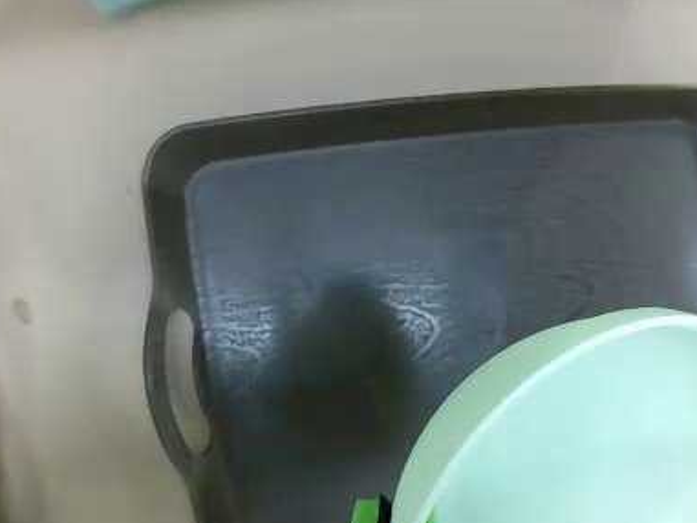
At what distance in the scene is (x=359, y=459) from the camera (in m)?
0.356

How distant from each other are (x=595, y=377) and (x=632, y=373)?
10 mm

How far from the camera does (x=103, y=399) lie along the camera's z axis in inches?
14.40

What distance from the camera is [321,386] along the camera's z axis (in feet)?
1.165

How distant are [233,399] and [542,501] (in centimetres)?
22.4

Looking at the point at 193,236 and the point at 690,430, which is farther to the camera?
the point at 193,236

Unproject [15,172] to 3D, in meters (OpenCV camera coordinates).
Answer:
(-0.195, -0.054, 0.355)

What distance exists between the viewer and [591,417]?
156 millimetres

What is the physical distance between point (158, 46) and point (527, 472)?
1.079 ft

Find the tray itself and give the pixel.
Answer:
[326, 269]

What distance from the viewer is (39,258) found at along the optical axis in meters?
0.358

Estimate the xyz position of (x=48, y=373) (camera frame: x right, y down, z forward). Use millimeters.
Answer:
(-176, 64, 358)

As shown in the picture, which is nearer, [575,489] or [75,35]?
[575,489]

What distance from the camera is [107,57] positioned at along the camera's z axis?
1.213ft

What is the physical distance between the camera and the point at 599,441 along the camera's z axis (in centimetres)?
15.8

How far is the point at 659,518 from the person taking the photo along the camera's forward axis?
0.531 feet

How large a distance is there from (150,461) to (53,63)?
0.809 ft
